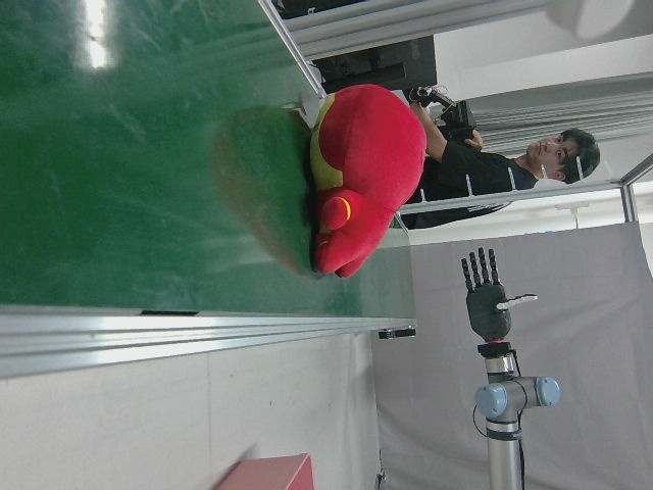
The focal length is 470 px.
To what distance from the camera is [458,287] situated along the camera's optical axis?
5.412ft

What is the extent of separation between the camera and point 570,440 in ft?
4.93

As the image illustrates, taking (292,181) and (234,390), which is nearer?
(292,181)

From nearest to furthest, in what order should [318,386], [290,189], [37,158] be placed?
[37,158] → [290,189] → [318,386]

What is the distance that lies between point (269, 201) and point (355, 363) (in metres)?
1.17

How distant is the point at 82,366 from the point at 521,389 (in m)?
1.20

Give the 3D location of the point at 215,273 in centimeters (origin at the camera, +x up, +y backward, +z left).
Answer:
(-1.5, -25.6, 6.1)

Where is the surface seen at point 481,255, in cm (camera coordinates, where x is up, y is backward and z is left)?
(-3.2, -137.4, -44.6)

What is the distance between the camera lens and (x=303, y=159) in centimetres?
44.6

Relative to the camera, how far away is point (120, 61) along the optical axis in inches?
7.69

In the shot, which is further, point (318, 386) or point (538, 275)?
point (538, 275)

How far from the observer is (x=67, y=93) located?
0.17 m

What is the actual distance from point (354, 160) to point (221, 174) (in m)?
0.18

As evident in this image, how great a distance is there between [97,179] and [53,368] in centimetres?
6.8

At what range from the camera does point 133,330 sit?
188 millimetres

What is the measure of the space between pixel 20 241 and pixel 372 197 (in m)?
0.34

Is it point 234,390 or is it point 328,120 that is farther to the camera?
point 234,390

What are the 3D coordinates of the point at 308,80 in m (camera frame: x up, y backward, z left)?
(0.174, -0.497, 0.021)

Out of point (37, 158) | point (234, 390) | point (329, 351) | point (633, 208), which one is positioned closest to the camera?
point (37, 158)

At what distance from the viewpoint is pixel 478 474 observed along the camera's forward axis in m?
1.56

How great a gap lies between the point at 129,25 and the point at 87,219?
9.3cm

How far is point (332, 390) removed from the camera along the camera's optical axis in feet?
3.83

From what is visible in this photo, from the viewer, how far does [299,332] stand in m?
0.38
